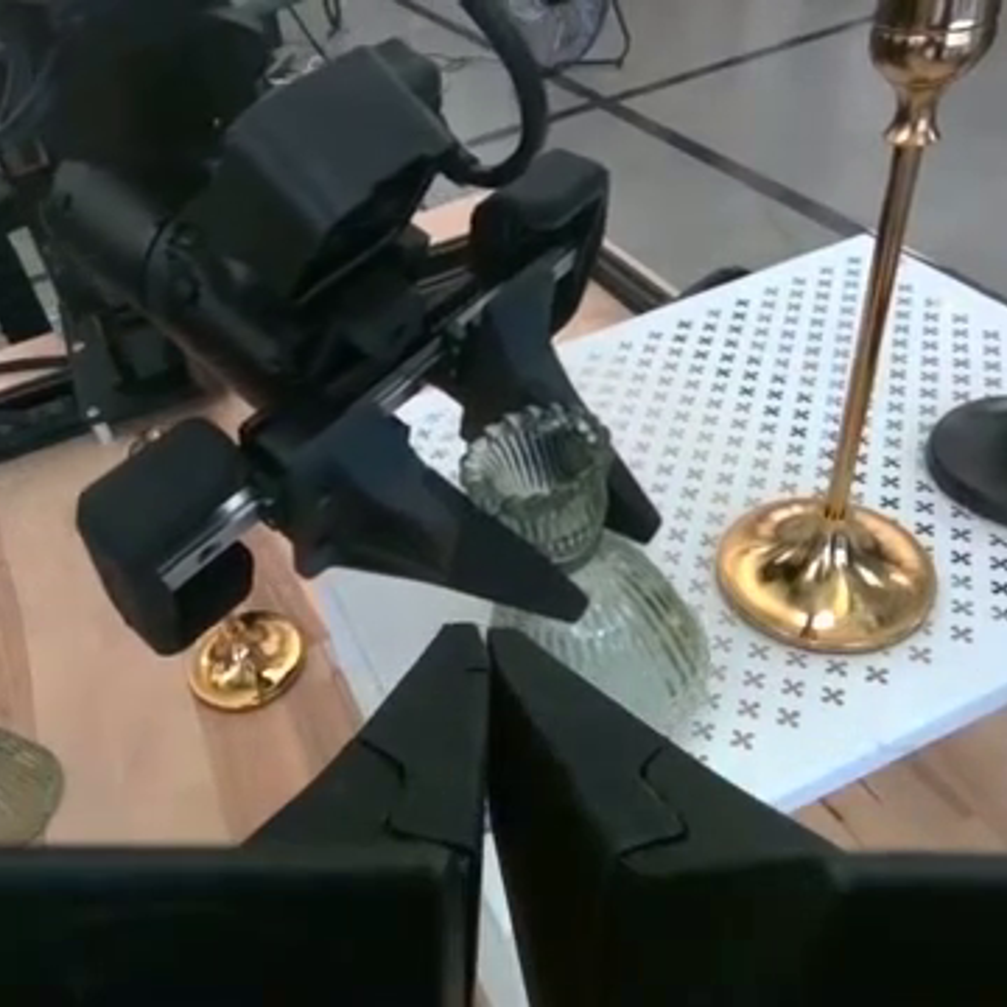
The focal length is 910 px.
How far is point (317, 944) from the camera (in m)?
0.04
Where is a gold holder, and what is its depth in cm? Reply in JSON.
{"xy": [250, 647], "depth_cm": 51.3}
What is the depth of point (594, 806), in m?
0.06
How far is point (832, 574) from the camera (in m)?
0.29
